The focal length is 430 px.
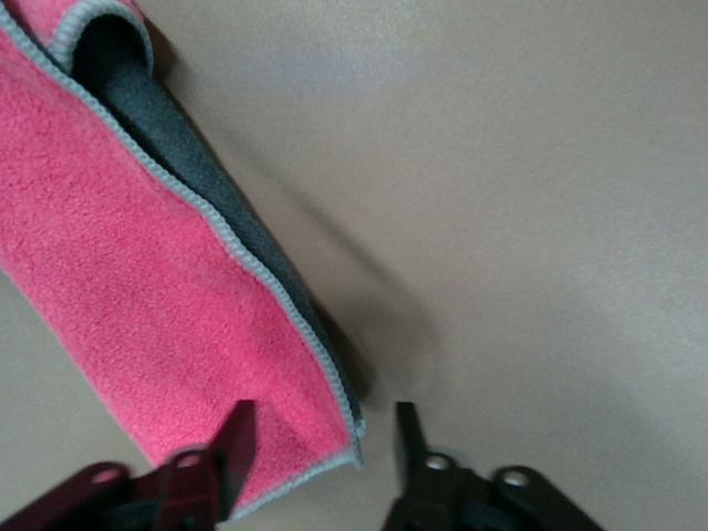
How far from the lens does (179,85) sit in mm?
152

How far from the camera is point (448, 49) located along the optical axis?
138mm

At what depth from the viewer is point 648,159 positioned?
5.40 inches

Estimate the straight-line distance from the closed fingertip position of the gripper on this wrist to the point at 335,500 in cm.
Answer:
4.1

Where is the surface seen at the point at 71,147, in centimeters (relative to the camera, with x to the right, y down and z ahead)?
(-10.3, -4.3, 15.3)

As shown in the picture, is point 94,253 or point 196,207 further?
point 94,253

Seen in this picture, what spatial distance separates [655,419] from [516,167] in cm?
10.6

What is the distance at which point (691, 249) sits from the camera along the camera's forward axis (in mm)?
141

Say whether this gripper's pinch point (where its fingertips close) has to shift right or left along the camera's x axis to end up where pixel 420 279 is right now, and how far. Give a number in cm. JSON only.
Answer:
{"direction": "right", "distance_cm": 3.4}

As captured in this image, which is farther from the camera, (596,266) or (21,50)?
(596,266)

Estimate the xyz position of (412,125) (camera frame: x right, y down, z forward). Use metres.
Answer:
(0.019, -0.048, 0.144)

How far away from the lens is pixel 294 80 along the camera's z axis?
146 mm

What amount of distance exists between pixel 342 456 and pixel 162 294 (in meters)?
0.088

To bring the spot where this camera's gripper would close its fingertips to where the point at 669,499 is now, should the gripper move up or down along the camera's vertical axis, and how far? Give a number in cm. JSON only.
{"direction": "down", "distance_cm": 2.8}

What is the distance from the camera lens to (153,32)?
0.149 metres

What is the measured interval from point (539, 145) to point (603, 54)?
0.032 metres

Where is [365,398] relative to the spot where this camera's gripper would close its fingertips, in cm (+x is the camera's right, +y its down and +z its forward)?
(1.4, -0.8, 0.5)

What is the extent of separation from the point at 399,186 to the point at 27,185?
0.449ft

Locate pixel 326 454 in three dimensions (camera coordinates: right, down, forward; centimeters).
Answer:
(-1.0, 6.6, 15.0)

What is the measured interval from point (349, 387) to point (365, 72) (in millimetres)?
107

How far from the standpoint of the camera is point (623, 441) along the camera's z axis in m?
0.158

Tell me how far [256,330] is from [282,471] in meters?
0.053

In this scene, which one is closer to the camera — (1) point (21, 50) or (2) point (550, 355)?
(1) point (21, 50)

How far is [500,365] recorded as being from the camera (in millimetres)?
158

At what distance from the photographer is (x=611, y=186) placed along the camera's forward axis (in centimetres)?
14.0
